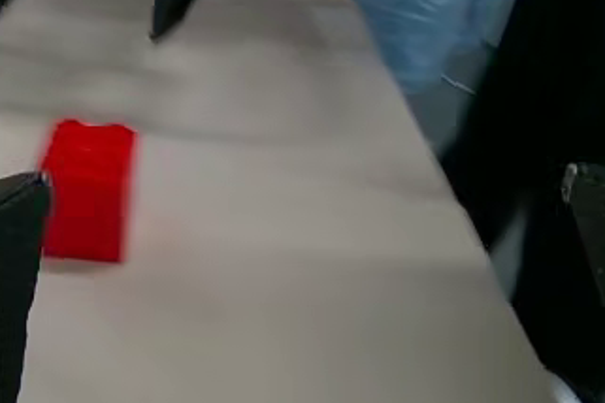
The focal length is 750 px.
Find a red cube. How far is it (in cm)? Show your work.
Location: (87, 157)
Edge pixels: (78, 259), (90, 126)
Size in the image = sqrt((90 - 78)^2 + (259 - 126)^2) = 134 px
Physical size: about 4.4 cm
Distance from the camera = focal length * physical size / size in the image = 750 * 4.4 / 134 = 24.6 cm
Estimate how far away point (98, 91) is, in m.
0.336
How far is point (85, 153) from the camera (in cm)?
23.9
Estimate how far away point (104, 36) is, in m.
0.378
